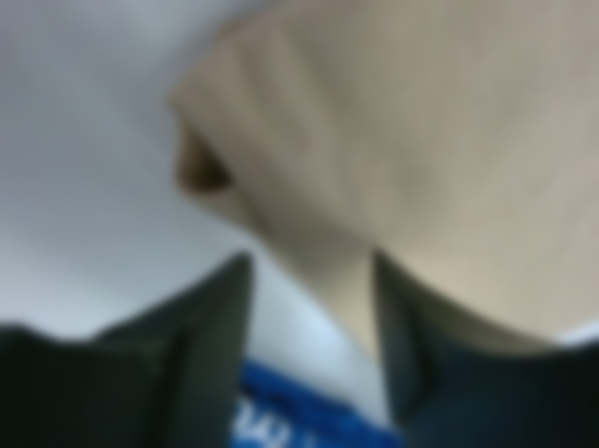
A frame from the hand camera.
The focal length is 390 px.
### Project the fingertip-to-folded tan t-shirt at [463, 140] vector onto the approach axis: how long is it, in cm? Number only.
4.0

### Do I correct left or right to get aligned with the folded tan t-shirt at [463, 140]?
right

